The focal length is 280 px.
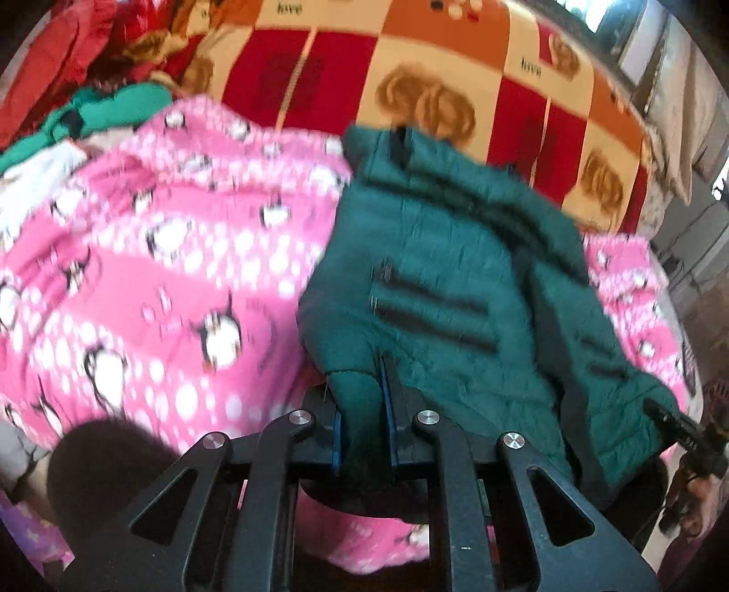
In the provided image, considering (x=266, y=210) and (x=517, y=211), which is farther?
(x=517, y=211)

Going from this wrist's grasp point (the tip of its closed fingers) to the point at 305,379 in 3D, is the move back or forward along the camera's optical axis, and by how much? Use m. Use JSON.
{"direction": "forward", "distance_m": 0.051}

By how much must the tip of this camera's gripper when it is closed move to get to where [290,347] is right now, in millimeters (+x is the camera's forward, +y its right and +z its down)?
(58, -48, -1)

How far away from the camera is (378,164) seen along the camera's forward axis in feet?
1.02

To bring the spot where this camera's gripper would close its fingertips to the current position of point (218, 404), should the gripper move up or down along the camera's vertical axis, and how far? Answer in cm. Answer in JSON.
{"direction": "down", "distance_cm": 3.6}

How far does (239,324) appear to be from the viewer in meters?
0.19

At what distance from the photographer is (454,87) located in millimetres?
407

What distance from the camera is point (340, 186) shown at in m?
0.33

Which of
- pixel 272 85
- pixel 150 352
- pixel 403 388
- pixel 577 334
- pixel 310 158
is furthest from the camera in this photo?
pixel 272 85

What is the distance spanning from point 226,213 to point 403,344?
0.22 meters

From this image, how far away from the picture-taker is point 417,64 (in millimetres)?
388

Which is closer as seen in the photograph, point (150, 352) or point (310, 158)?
point (150, 352)

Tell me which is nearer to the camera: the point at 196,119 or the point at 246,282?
the point at 246,282

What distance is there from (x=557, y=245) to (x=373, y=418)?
0.41 metres

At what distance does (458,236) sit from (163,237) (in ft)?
1.01

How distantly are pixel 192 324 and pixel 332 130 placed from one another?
416 millimetres

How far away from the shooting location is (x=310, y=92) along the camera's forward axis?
41.0 cm

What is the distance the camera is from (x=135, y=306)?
175 millimetres

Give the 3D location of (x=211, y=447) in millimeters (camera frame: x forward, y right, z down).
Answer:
(62, -42, 42)

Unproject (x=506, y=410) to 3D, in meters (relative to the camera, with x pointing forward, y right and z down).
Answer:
(0.176, 0.108, 0.083)

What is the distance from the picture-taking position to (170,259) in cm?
20.8

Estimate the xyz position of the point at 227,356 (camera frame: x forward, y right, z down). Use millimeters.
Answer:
(178, -94, 41)

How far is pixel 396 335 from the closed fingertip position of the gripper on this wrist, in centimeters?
6.7

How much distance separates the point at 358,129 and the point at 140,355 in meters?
0.40

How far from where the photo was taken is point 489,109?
426 millimetres

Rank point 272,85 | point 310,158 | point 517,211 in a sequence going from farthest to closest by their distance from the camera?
point 272,85, point 310,158, point 517,211

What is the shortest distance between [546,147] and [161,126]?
2.399 feet
